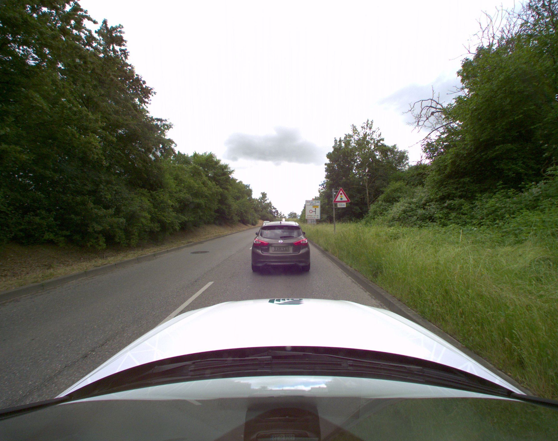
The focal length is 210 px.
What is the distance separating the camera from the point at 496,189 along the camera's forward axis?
11401mm

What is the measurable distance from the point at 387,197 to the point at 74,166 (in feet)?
78.0

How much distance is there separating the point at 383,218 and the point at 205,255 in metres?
13.9

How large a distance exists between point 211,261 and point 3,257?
18.0ft

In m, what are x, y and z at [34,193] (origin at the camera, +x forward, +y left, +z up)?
(7.04, 8.38, 0.85)

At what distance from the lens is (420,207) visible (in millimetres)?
14870

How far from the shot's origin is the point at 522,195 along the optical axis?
8.73m

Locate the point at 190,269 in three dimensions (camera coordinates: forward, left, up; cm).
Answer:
(671, 297, -157)

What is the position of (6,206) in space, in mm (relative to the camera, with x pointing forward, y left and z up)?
(5001, 6622, 304)

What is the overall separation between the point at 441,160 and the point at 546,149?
12.9 ft

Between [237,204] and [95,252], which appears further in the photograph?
[237,204]

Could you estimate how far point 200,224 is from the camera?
67.3ft

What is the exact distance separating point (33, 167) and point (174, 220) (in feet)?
20.7

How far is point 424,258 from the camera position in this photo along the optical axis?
3.79m

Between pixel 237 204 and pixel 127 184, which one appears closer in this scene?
pixel 127 184

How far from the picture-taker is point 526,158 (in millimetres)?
10156

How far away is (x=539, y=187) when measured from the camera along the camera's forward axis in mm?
8081

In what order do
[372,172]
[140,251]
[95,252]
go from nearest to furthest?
1. [95,252]
2. [140,251]
3. [372,172]

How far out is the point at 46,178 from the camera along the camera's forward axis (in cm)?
719

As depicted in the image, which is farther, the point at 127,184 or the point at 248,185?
the point at 248,185

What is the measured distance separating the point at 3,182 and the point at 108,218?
2820 millimetres

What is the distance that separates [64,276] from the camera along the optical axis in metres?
5.27

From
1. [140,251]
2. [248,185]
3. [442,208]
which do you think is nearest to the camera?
[140,251]
